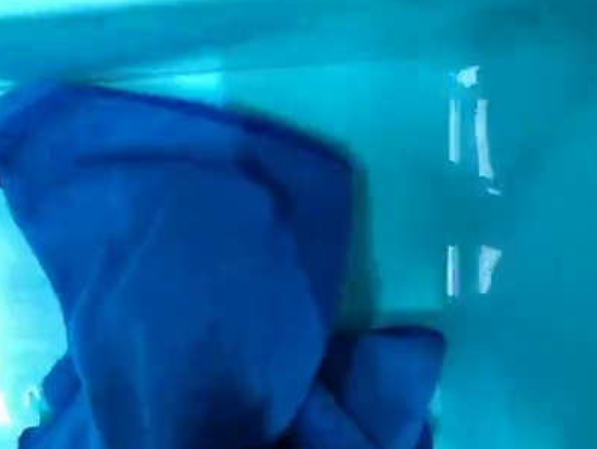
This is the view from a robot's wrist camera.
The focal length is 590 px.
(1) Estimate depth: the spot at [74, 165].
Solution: 0.174 m
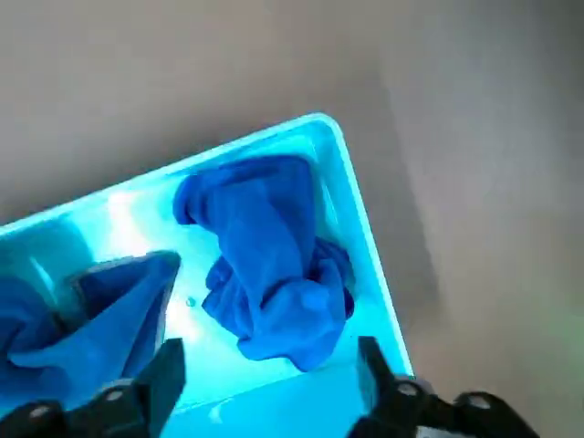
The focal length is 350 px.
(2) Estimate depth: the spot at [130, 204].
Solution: 0.299 m
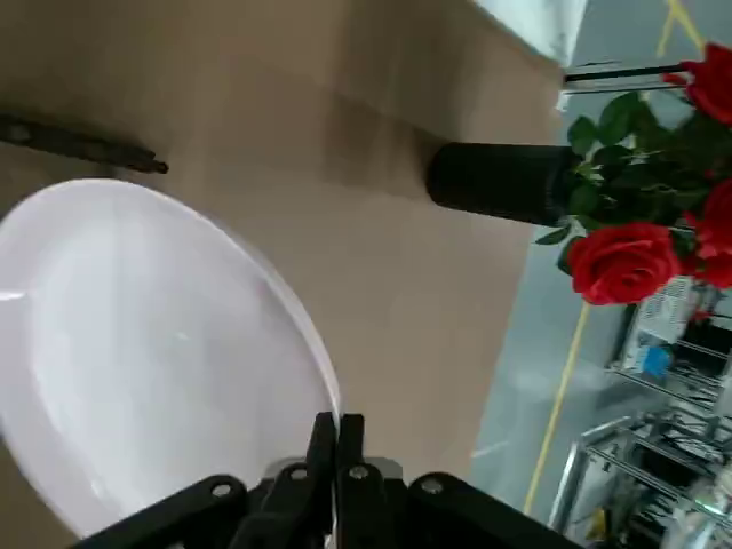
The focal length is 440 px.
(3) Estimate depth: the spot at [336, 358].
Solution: 0.612 m
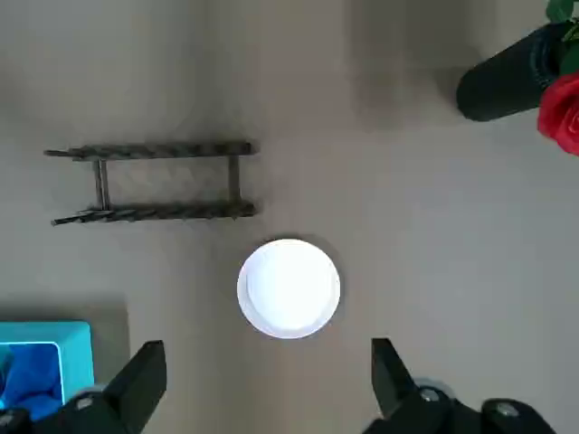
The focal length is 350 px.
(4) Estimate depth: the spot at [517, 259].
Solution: 0.640 m
